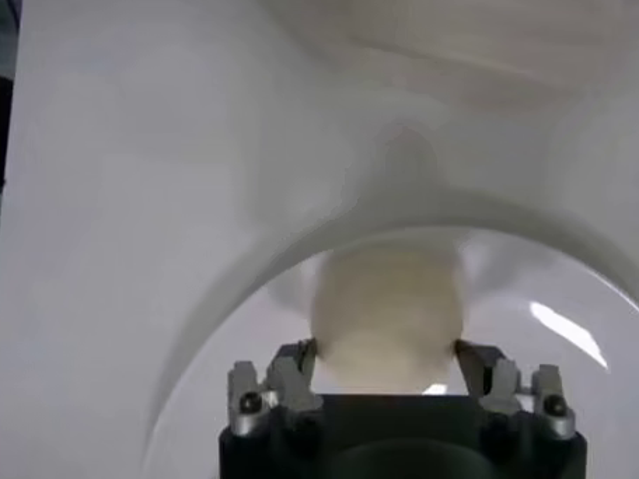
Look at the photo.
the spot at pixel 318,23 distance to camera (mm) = 275
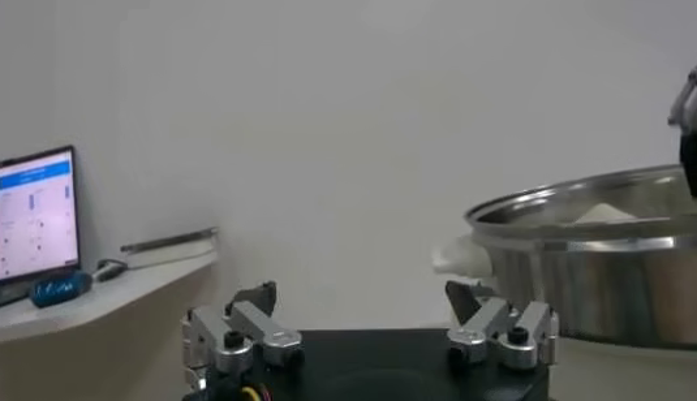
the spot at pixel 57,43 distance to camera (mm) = 767
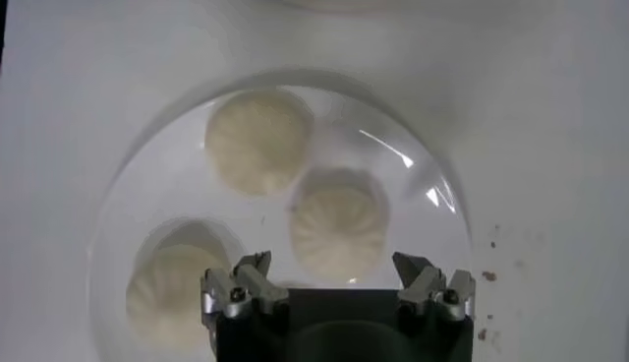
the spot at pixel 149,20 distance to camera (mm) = 276
